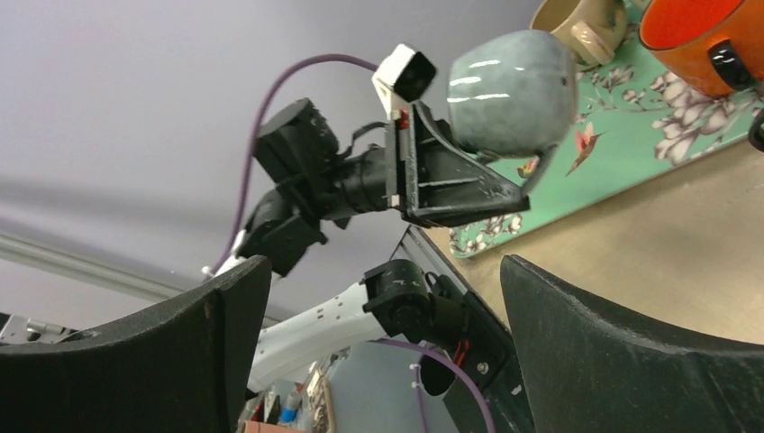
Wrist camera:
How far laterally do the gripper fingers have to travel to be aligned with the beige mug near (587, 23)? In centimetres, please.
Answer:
Right 22.8 centimetres
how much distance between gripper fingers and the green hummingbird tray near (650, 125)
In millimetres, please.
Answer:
390 millimetres
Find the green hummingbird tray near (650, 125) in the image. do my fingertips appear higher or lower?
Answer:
Lower
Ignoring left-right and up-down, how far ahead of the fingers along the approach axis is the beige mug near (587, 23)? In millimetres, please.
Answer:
372 millimetres
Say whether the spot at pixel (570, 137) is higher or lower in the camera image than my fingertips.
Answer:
Higher
